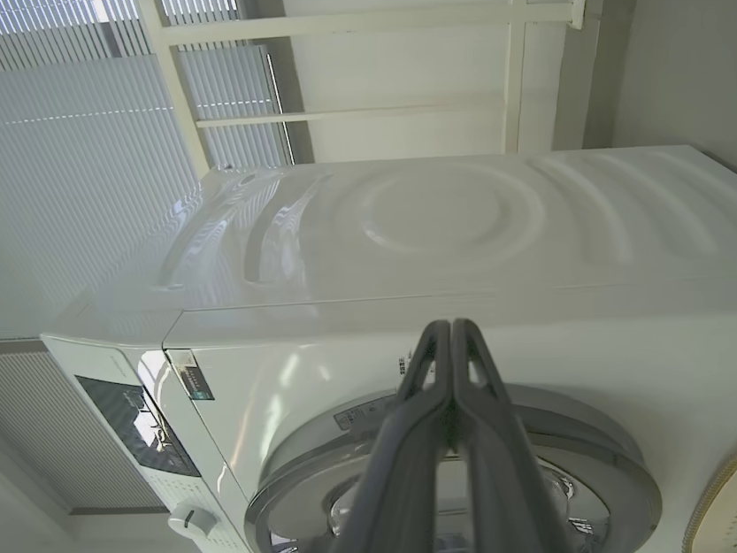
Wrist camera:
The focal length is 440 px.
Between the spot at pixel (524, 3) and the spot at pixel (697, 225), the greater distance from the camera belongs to the spot at pixel (524, 3).
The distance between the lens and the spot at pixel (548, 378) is 36.2 cm.
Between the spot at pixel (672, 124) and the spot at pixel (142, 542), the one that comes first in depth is the spot at pixel (672, 124).
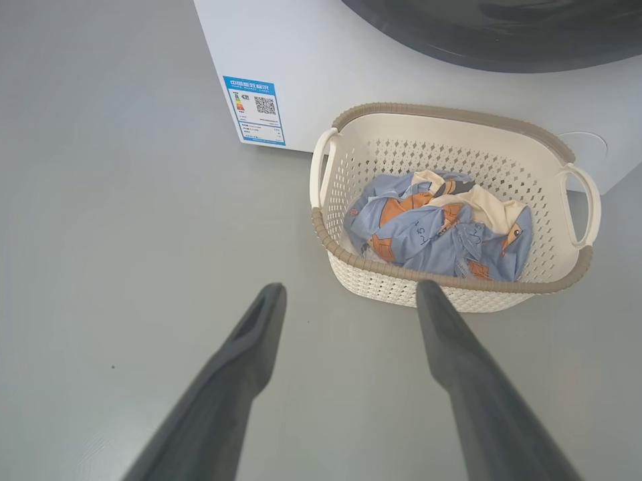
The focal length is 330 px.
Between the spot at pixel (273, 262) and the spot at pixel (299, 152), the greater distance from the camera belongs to the spot at pixel (299, 152).
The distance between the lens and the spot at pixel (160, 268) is 45.0 cm.
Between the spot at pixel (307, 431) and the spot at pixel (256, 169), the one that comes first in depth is the spot at pixel (307, 431).
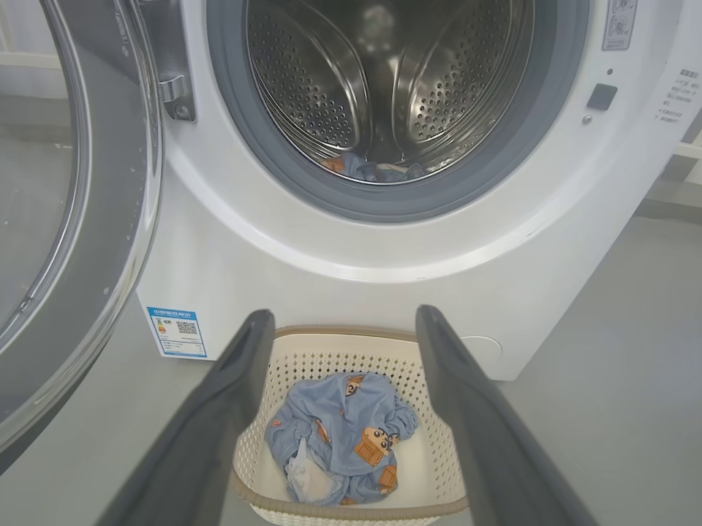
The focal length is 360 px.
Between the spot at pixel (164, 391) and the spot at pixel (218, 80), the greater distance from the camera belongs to the spot at pixel (164, 391).
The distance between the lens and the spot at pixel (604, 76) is 30.7 cm.
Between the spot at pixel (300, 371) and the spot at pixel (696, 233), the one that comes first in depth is the spot at pixel (300, 371).
